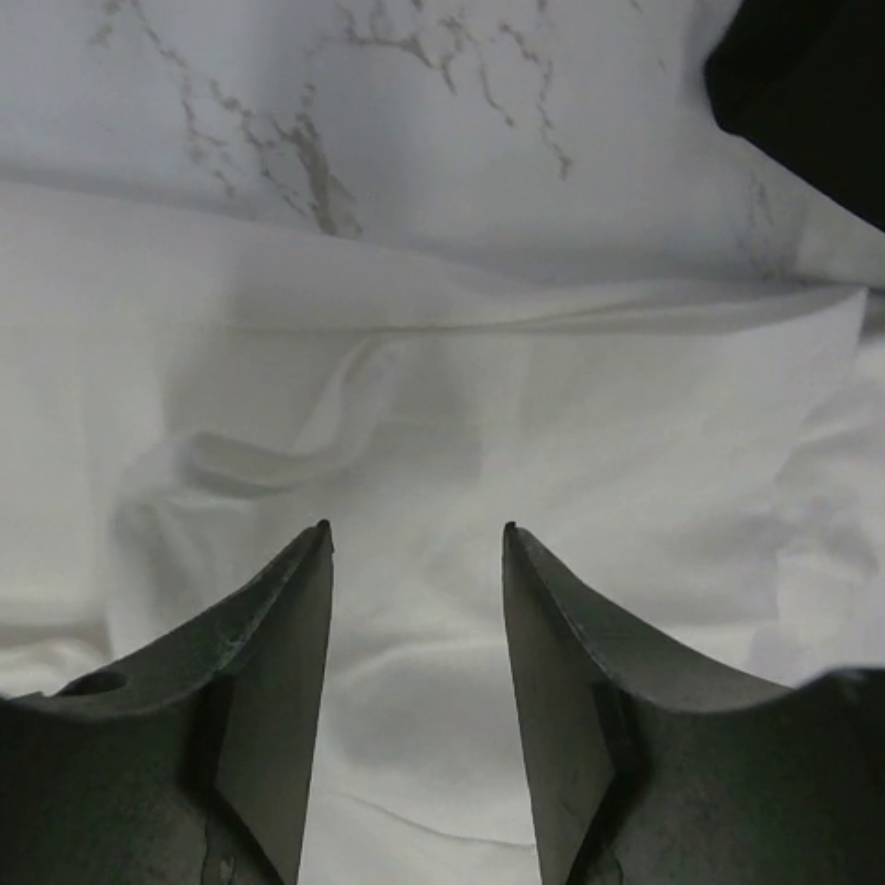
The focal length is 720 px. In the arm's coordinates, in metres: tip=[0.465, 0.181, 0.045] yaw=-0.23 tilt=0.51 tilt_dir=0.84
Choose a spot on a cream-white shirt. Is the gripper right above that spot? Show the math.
Cream-white shirt: pixel (447, 424)
Going straight down, the gripper lands at: (386, 488)
Error right in the picture ≈ 0.014 m
Error up in the picture ≈ 0.015 m
Picture right, in the arm's axes = (cos(yaw), sin(yaw)) = (cos(-0.23), sin(-0.23)) = (0.974, -0.228)
Picture up, in the arm's axes = (-sin(yaw), cos(yaw)) = (0.228, 0.974)
Move = error right × picture right + error up × picture up = 0.014 × (0.974, -0.228) + 0.015 × (0.228, 0.974) = (0.017, 0.011) m
Target = tip + move = (0.465, 0.181) + (0.017, 0.011) = (0.482, 0.192) m
Distance to move = √(0.017² + 0.011²) = 0.02025 m
Lined up (within 0.02 m)? 0.02025 ≥ 0.02, so no
